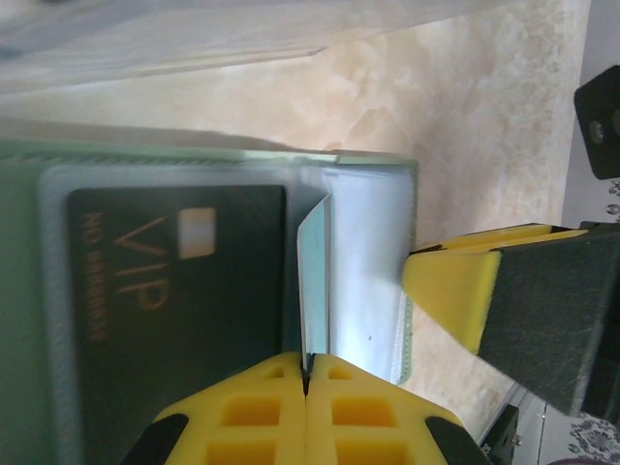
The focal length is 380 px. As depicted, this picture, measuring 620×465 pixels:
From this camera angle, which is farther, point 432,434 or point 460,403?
point 460,403

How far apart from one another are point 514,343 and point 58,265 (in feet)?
0.420

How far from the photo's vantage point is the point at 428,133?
178 millimetres

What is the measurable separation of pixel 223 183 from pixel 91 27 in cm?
4.2

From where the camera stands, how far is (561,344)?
11.7 cm

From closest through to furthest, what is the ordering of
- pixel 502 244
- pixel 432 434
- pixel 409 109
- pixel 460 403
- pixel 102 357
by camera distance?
pixel 432 434
pixel 102 357
pixel 502 244
pixel 409 109
pixel 460 403

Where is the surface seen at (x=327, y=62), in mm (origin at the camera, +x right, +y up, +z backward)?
(8, 56, -122)

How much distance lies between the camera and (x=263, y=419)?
0.071 meters

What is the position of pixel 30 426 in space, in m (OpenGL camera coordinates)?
(-0.052, -0.036, -0.072)

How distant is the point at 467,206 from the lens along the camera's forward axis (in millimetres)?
227

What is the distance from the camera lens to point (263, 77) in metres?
0.105

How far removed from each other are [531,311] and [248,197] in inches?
3.72

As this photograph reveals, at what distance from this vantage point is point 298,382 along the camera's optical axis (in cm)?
7.5

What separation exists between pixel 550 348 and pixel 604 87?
105 mm

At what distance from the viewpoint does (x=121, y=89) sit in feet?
0.258

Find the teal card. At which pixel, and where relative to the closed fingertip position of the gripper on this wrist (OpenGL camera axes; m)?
[315,281], offset (0.003, 0.020, -0.028)

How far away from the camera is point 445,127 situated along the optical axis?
0.625ft

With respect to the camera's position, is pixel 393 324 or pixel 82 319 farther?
pixel 393 324
